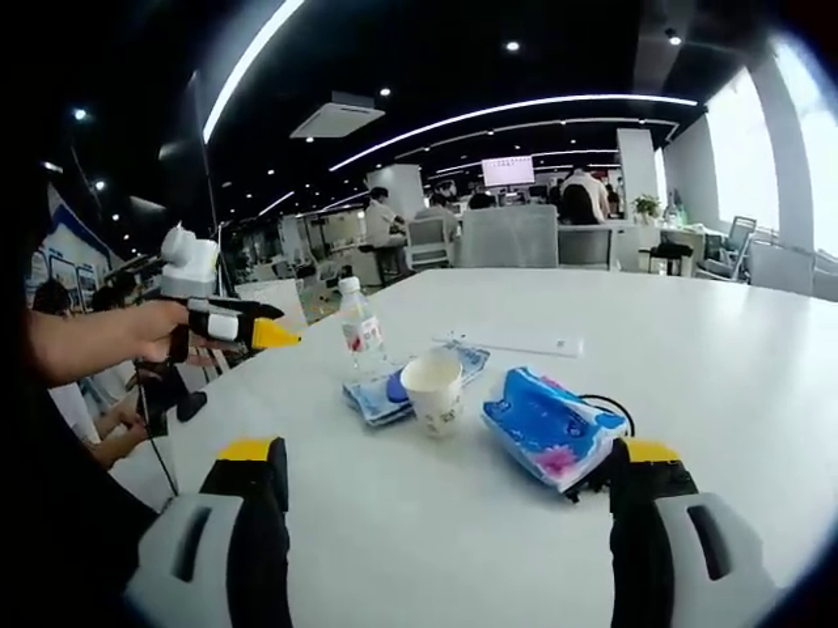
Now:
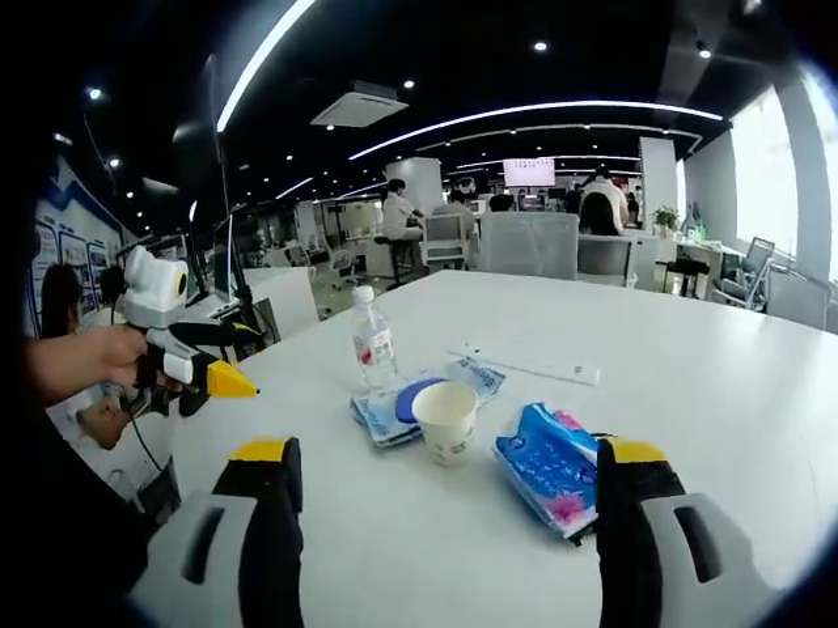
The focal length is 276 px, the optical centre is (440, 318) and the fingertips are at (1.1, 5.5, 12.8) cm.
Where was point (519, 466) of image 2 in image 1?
[507, 427]
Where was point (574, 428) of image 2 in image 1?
[559, 389]
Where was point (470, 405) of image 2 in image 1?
[455, 372]
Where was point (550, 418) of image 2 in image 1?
[534, 378]
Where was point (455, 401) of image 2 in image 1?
[439, 366]
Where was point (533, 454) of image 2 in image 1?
[520, 414]
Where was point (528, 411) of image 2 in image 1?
[512, 375]
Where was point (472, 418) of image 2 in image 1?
[457, 385]
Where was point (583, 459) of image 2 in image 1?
[569, 412]
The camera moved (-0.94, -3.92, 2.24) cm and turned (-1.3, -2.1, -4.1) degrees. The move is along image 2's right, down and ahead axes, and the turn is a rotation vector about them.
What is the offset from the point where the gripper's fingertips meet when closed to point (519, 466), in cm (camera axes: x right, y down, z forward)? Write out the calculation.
Same point in image 1: (507, 427)
Lens distortion: too large to triangulate
Depth by eye ≈ 24.8 cm
Right of the camera ≈ 8.1 cm
Down from the camera ≈ 15.3 cm
From the fingertips = (right, down, depth) − fingertips = (8.1, 15.3, 24.8) − (1.1, 5.5, 12.8) = (7.0, 9.8, 12.0) cm
Between the fingers? no
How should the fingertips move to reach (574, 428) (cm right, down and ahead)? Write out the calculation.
Same point in image 1: (559, 389)
Lens distortion: too large to triangulate
Depth by eye ≈ 28.8 cm
Right of the camera ≈ 16.2 cm
Down from the camera ≈ 13.3 cm
From the fingertips = (right, down, depth) − fingertips = (16.2, 13.3, 28.8) − (1.1, 5.5, 12.8) = (15.1, 7.8, 16.0) cm
Between the fingers? no
